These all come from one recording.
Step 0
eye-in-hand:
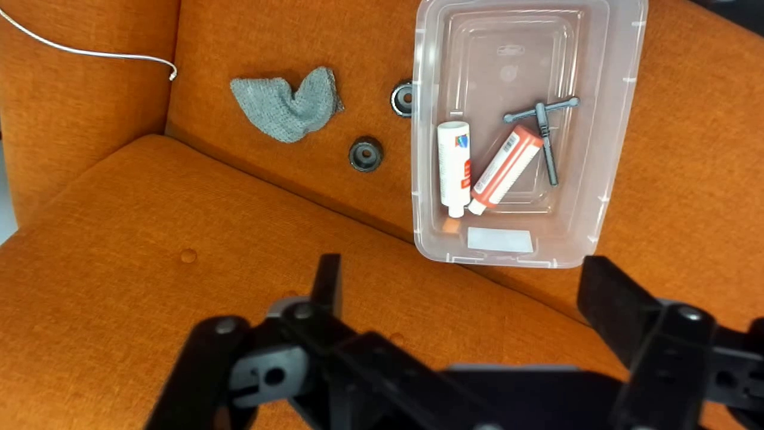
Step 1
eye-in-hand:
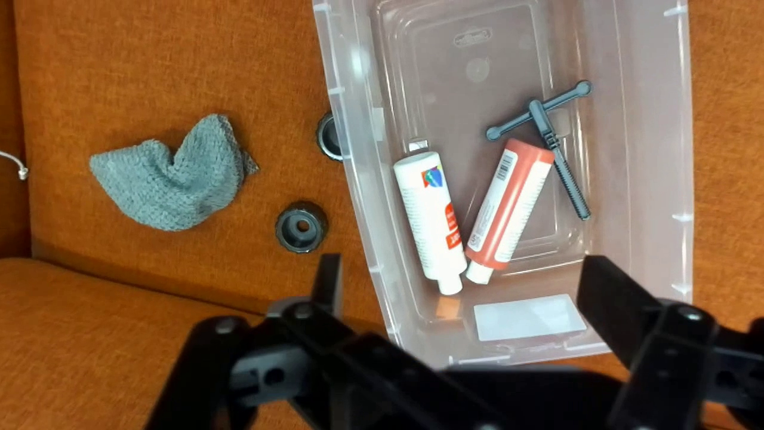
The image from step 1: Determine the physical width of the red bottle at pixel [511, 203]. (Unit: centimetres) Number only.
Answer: 5.2
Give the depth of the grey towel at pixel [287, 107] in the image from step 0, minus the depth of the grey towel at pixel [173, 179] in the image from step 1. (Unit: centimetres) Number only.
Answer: 23.9
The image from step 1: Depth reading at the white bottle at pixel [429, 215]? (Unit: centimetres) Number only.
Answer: 48.9
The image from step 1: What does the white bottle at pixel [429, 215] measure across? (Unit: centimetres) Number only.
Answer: 5.3
